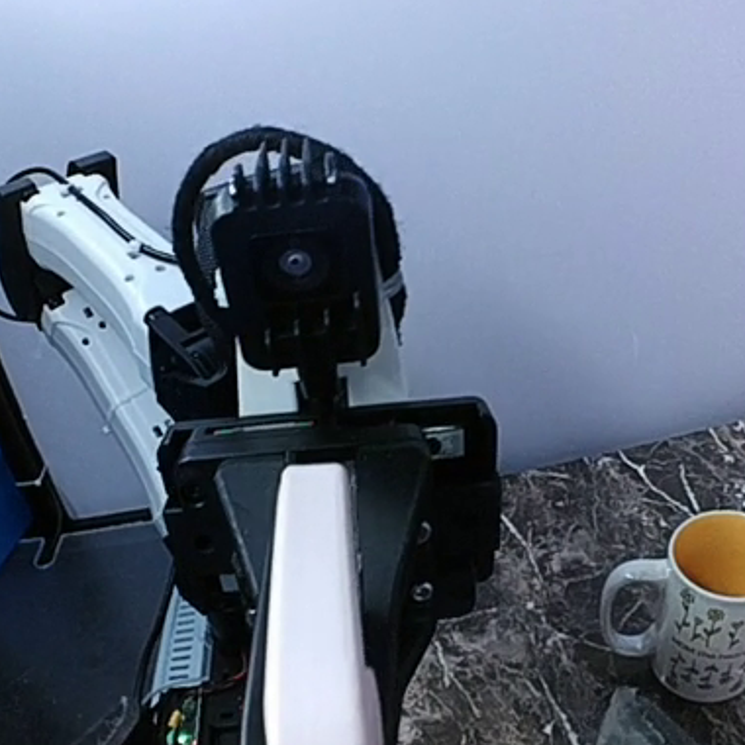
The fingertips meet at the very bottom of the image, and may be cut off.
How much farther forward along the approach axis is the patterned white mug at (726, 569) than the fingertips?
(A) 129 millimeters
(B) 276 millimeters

(B) 276 millimeters

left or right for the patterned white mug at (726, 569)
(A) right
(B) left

(A) right

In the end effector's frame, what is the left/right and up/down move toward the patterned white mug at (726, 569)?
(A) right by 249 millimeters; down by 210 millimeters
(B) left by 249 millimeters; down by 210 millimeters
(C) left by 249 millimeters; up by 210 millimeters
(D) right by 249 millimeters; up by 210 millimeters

(A) right by 249 millimeters; down by 210 millimeters

